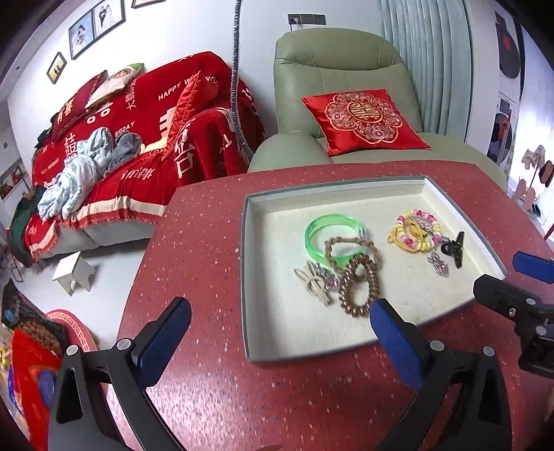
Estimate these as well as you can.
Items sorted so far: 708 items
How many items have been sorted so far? 708 items
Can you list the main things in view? Red table, white tray, bracelets, green armchair, red cushion, sofa with red throw, framed pictures
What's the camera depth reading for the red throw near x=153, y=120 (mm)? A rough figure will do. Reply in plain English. Estimated at 1027 mm.
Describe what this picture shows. It shows a living room seen from above a speckled table, where a pale tray holds several small accessories, with seating and framed pictures behind it and black and blue gripper parts in the foreground.
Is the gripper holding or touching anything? No, the gripper's jaws are open and not holding anything.
